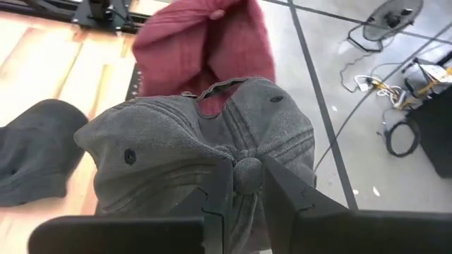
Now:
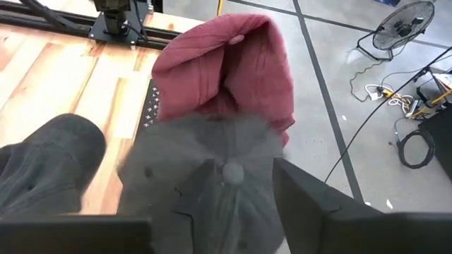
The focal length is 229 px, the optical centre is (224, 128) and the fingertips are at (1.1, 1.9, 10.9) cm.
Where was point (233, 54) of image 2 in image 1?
[215, 32]
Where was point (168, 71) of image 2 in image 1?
[149, 46]
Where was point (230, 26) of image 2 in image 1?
[210, 0]
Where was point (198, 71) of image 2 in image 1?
[180, 48]
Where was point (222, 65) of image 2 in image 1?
[204, 42]
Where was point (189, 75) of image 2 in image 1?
[171, 52]
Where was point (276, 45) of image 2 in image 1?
[256, 20]
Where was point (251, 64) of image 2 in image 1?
[233, 41]
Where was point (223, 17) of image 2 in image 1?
out of view
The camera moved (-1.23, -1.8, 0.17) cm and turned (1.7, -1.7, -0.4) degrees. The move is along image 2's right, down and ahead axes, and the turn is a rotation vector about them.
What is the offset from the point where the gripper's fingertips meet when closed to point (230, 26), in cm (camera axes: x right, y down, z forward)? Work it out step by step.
Same point in image 1: (210, 0)
Lens distortion: small
Without the rotation = (210, 0) rotated by (-1.7, 1.7, 0.4) degrees = (218, 9)
Disparity in y = 9 - 26 = -17 px
Pixels from centre = 9 - 128 = -119 px
Depth = (focal length * move down - pixels from centre * move ahead) / disparity = (229 * (-1.8) - (-119) * 0.17) / (-17) = (-412.2 - (-20.23)) / (-17) = -391.97 / (-17) = 23.1 cm
Right of the camera = (x - centre x) * depth / focal length = (230 - 224) * 23.1 / 229 = 0.6 cm
Down from the camera = (y - centre y) * depth / focal length = (26 - 128) * 23.1 / 229 = -10.3 cm
Offset = (right, down, depth) - fingertips = (0.6, -10.3, 23.1) - (1.1, 1.9, 10.9) = (-0.5, -12.2, 12.2) cm
Between the fingers? no
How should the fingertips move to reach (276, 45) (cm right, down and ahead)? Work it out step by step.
Same point in image 1: (256, 20)
Lens distortion: small
Without the rotation = (256, 20) rotated by (-1.7, 1.7, 0.4) degrees = (263, 28)
Disparity in y = 28 - 45 = -17 px
Pixels from centre = 28 - 128 = -100 px
Depth = (focal length * move down - pixels from centre * move ahead) / disparity = (229 * (-1.8) - (-100) * 0.17) / (-17) = (-412.2 - (-17)) / (-17) = -395.2 / (-17) = 23.2 cm
Right of the camera = (x - centre x) * depth / focal length = (276 - 224) * 23.2 / 229 = 5.3 cm
Down from the camera = (y - centre y) * depth / focal length = (45 - 128) * 23.2 / 229 = -8.4 cm
Offset = (right, down, depth) - fingertips = (5.3, -8.4, 23.2) - (1.1, 1.9, 10.9) = (4.2, -10.3, 12.3) cm
Between the fingers? no
